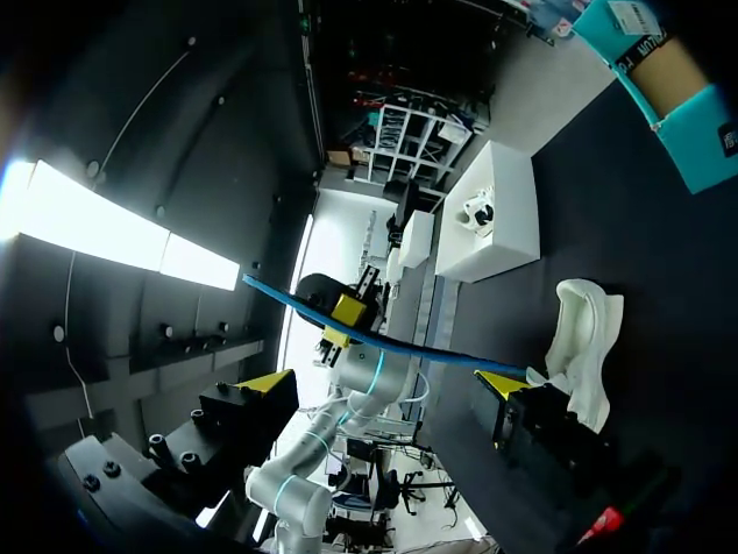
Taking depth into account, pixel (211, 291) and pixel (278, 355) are 2.00 m apart.
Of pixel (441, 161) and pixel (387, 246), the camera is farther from pixel (387, 246).
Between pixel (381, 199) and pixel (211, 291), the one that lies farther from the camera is pixel (381, 199).
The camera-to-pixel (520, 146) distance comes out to 1.73 m.
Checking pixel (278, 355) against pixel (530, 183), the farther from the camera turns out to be pixel (278, 355).
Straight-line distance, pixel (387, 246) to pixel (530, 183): 4.36 m.
